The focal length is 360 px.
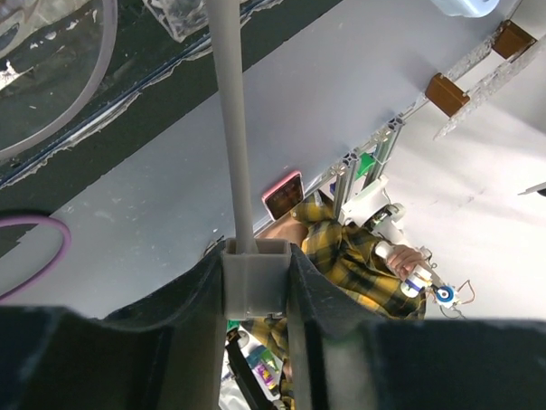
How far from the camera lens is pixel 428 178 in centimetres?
147.4

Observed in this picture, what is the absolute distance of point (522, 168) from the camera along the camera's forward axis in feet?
3.315

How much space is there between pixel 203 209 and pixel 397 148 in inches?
48.12

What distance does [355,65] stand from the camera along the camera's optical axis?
0.433 meters

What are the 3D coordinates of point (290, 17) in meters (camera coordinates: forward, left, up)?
(0.295, -0.015, 0.157)

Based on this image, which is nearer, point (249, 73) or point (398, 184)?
point (249, 73)

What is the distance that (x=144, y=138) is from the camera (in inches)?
11.72

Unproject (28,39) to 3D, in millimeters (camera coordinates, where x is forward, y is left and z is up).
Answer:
(188, 131, 89)

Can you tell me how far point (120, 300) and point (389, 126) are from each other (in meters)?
0.583

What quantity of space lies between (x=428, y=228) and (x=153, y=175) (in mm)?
1705

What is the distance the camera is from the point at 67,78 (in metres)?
0.218

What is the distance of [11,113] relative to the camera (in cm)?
21.2

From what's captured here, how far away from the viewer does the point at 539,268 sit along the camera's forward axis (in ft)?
4.183

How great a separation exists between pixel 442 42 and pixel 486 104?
0.501 metres

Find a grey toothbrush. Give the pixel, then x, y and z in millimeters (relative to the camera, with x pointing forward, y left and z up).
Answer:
(228, 122), at (103, 13, 24)

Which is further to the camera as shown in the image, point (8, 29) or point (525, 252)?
point (525, 252)

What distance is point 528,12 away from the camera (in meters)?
0.643

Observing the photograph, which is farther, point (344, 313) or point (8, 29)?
point (8, 29)
